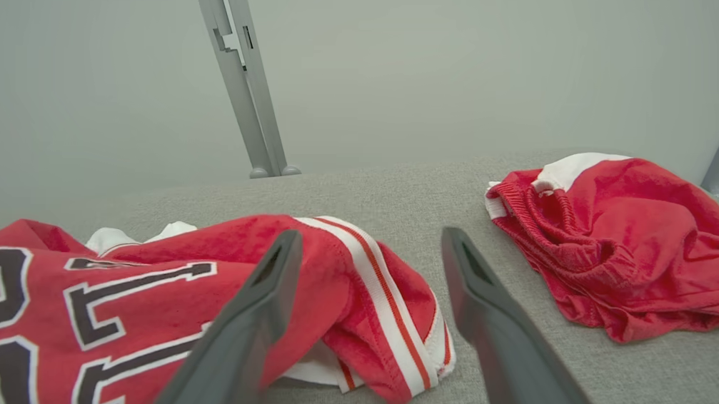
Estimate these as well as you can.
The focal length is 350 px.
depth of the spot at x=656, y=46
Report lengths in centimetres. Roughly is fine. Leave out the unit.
62
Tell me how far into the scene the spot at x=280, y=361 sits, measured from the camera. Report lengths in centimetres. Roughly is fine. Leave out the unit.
15
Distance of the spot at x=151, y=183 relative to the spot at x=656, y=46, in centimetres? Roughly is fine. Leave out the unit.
102
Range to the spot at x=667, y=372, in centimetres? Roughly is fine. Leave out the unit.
18
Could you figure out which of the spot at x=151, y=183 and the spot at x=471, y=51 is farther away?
spot at x=151, y=183
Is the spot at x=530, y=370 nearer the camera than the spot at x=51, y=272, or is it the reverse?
spot at x=530, y=370
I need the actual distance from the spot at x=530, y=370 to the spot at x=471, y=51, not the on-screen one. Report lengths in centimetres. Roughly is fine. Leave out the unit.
64
